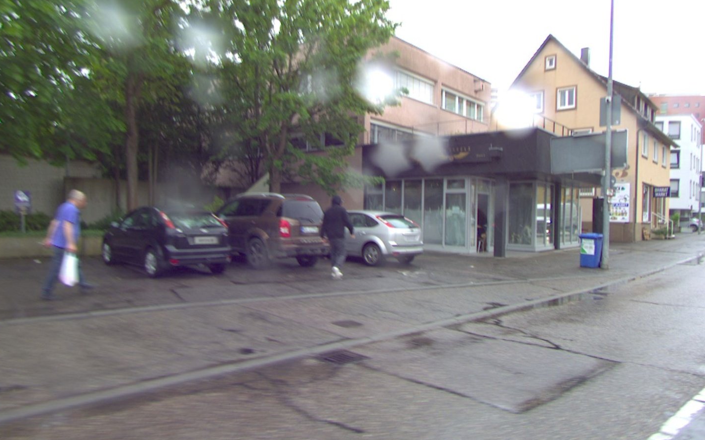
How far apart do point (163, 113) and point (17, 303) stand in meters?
14.3

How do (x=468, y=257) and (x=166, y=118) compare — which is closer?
(x=468, y=257)

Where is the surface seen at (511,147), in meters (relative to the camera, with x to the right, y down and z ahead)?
(5.47, -2.44, 17.54)

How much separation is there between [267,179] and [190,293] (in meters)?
10.9

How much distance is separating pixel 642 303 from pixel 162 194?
17.7m

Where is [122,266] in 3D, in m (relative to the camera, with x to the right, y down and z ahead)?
(-5.43, 1.07, 11.20)

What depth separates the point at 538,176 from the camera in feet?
68.9

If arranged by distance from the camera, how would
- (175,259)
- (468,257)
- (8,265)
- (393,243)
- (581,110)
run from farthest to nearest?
(581,110) → (468,257) → (393,243) → (8,265) → (175,259)

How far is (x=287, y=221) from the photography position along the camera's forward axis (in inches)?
437

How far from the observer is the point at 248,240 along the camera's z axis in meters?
12.0

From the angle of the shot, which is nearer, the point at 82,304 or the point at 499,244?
the point at 82,304

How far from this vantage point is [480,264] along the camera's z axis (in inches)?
585

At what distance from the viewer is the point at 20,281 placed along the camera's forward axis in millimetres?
8768

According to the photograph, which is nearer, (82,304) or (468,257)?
(82,304)

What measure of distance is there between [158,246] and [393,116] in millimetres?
15762

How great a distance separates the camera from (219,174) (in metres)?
28.5

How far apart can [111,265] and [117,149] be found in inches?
358

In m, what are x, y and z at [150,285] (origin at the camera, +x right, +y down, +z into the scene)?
(-3.72, 1.17, 8.77)

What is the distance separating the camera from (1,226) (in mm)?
14422

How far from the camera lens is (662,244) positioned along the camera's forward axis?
92.0 ft

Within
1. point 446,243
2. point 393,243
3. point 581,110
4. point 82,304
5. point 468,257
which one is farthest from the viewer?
point 581,110

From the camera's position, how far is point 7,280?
345 inches

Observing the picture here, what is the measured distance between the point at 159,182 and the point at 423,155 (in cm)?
1120
